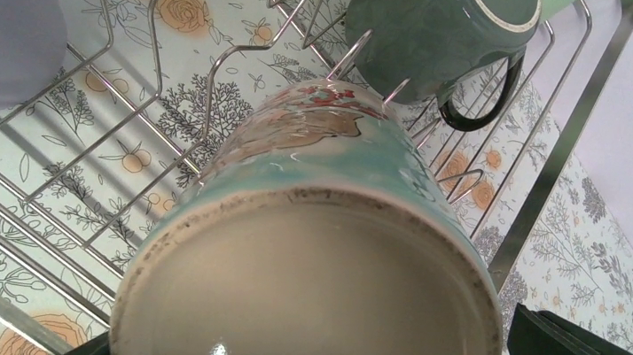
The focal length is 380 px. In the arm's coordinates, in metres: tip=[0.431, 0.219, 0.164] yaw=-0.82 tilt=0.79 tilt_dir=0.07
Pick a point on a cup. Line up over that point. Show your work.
Cup: at (308, 297)
Going straight down, the gripper lands at: (344, 336)
Gap right in the picture ≈ -0.019 m
Gap up in the picture ≈ 0.012 m
Picture right, in the arm's axes = (cos(yaw), sin(yaw)) = (cos(-0.82), sin(-0.82)) = (0.682, -0.731)
Picture up, in the arm's axes = (-sin(yaw), cos(yaw)) = (0.731, 0.682)
Move = gap right * picture right + gap up * picture up = -0.019 * (0.682, -0.731) + 0.012 * (0.731, 0.682) = (-0.004, 0.022) m
Target = tip + move = (0.431, 0.219) + (-0.004, 0.022) = (0.427, 0.241) m
Length of the move = sqrt((-0.004)^2 + 0.022^2) = 0.022 m
Lined up already (within 0.02 m)? 0.022 >= 0.02, so no
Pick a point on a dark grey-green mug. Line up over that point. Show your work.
Dark grey-green mug: at (449, 28)
Going straight down, the gripper lands at: (344, 336)
Gap right in the picture ≈ 0.097 m
Gap up in the picture ≈ 0.141 m
Picture right, in the arm's axes = (cos(yaw), sin(yaw)) = (cos(-0.82), sin(-0.82)) = (0.682, -0.731)
Picture up, in the arm's axes = (-sin(yaw), cos(yaw)) = (0.731, 0.682)
Move = gap right * picture right + gap up * picture up = 0.097 * (0.682, -0.731) + 0.141 * (0.731, 0.682) = (0.169, 0.025) m
Target = tip + move = (0.431, 0.219) + (0.169, 0.025) = (0.600, 0.244) m
Length of the move = sqrt(0.169^2 + 0.025^2) = 0.171 m
Lined up already (within 0.02 m)? 0.171 >= 0.02, so no
